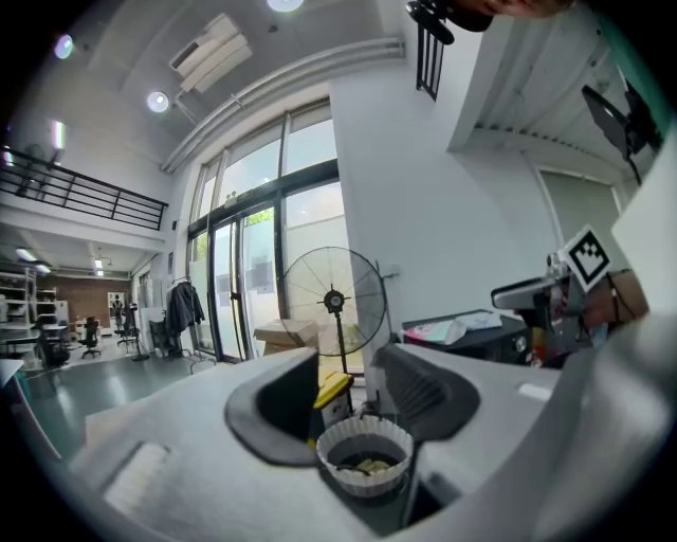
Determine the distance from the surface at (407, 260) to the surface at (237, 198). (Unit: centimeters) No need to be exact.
about 261 centimeters
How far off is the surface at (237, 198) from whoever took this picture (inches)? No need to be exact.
about 85 inches
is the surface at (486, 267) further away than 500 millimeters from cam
yes
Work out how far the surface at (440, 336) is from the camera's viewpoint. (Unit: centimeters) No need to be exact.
about 59 centimeters
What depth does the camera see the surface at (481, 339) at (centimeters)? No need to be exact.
about 53 centimeters
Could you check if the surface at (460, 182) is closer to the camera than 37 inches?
no
